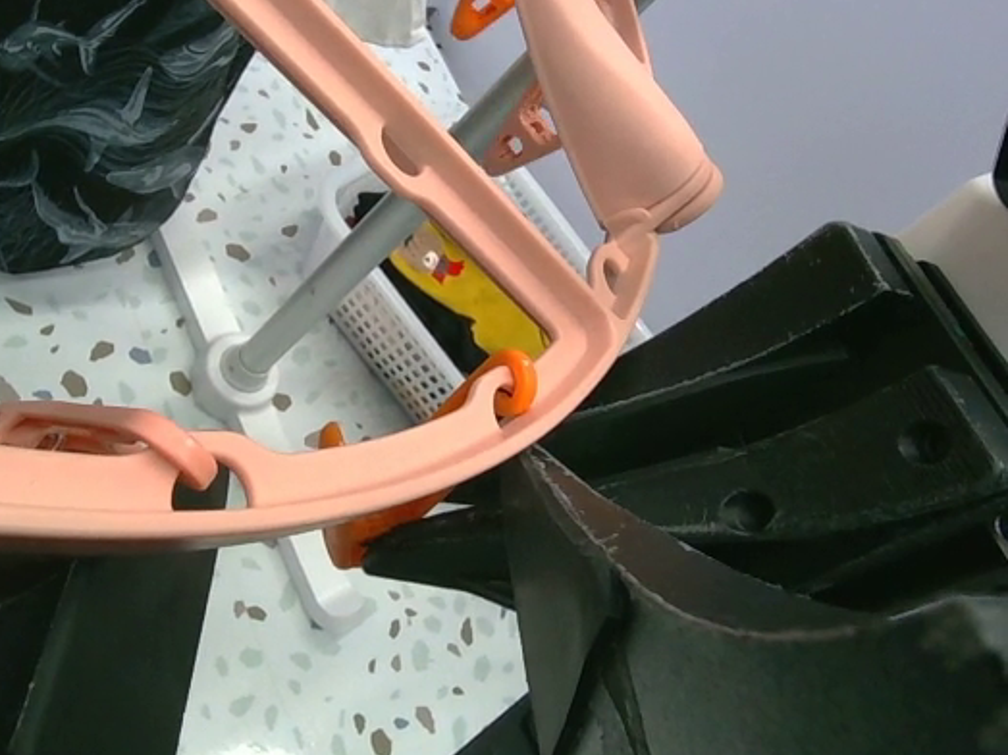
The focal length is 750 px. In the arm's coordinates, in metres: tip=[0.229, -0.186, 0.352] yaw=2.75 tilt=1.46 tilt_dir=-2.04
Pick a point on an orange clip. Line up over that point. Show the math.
Orange clip: at (345, 540)
Spot straight below the gripper: (361, 449)
Gap right in the picture ≈ 0.015 m, after correcting for the viewing angle (in raw pixels, the point is left of the landing spot)
Gap up in the picture ≈ -0.008 m
Picture right, in the arm's axes = (cos(yaw), sin(yaw)) = (cos(2.75), sin(2.75)) = (-0.924, 0.382)
Picture up, in the arm's axes = (-sin(yaw), cos(yaw)) = (-0.382, -0.924)
Move = gap right × picture right + gap up × picture up = 0.015 × (-0.924, 0.382) + (-0.008) × (-0.382, -0.924) = (-0.011, 0.013) m
Goal = tip + move = (0.229, -0.186) + (-0.011, 0.013) = (0.218, -0.173) m
Distance to move = √((-0.011)² + 0.013²) = 0.017 m
Lined up before the move (within 0.02 m)? 0.017 < 0.02, so yes
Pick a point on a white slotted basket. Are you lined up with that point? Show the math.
White slotted basket: at (376, 320)
Spot straight below the gripper: (361, 449)
Gap right in the picture ≈ 0.191 m
Gap up in the picture ≈ 0.264 m
Picture right, in the arm's axes = (cos(yaw), sin(yaw)) = (cos(2.75), sin(2.75)) = (-0.924, 0.382)
Picture up, in the arm's axes = (-sin(yaw), cos(yaw)) = (-0.382, -0.924)
Move = gap right × picture right + gap up × picture up = 0.191 × (-0.924, 0.382) + 0.264 × (-0.382, -0.924) = (-0.277, -0.171) m
Goal = tip + move = (0.229, -0.186) + (-0.277, -0.171) = (-0.048, -0.357) m
Distance to move = √((-0.277)² + (-0.171)²) = 0.326 m
Lined up (within 0.02 m)? 0.326 ≥ 0.02, so no
